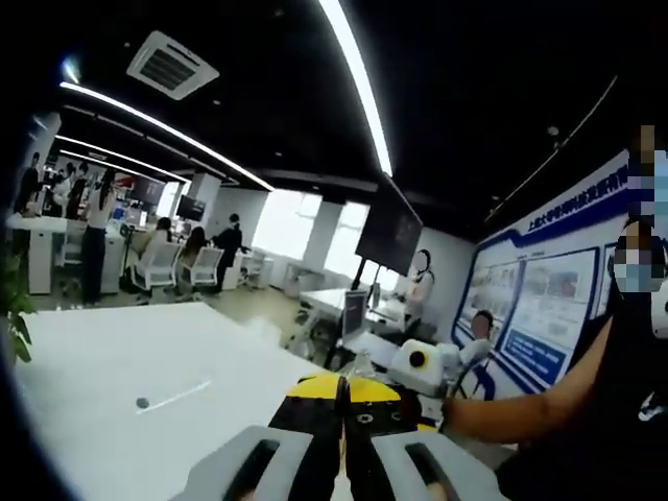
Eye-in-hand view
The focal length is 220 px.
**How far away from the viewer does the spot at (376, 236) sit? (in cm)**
Somewhere near 89.3 cm.

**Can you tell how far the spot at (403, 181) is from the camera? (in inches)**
Close to 131.0 in.

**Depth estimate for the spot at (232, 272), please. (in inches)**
It's about 148.7 in away.

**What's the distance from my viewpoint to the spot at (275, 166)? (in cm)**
It's 422.7 cm away.

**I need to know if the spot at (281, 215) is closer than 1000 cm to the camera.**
Yes.

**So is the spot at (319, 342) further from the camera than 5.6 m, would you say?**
No.

